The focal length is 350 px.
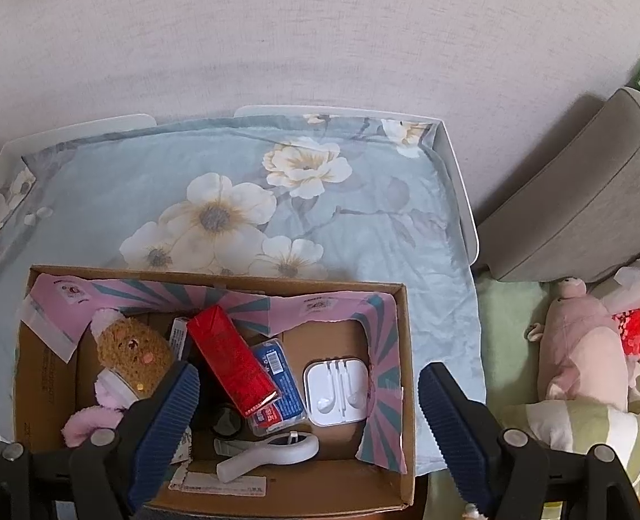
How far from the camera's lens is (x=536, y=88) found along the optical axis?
1.102 ft

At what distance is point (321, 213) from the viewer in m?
0.378

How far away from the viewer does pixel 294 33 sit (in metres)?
0.294

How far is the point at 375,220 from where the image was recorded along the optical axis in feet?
1.254

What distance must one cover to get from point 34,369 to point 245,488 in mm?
206

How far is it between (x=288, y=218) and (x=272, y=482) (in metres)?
0.264

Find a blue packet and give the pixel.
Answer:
[276, 376]

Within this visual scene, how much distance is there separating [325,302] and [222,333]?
0.276 ft

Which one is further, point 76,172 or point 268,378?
point 76,172

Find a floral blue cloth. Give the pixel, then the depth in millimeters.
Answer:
(362,242), 369 millimeters

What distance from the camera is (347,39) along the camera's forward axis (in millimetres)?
302

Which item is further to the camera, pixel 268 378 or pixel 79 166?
pixel 79 166

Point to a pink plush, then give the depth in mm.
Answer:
(580,349), 452 mm

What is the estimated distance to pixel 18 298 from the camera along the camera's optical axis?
0.292 m

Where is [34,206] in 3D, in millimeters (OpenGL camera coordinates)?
(-380, 77, -337)

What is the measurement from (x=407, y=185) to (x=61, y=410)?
0.457 m

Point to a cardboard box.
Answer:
(44, 398)

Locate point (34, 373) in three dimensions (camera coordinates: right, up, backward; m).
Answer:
(-0.244, -0.096, -0.206)

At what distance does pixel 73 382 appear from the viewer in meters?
0.260

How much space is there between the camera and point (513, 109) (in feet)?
1.235

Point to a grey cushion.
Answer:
[613,187]

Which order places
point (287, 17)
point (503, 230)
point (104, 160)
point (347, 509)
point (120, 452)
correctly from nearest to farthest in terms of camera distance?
point (120, 452), point (347, 509), point (287, 17), point (104, 160), point (503, 230)

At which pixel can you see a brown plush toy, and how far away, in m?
[133,349], 0.217 m
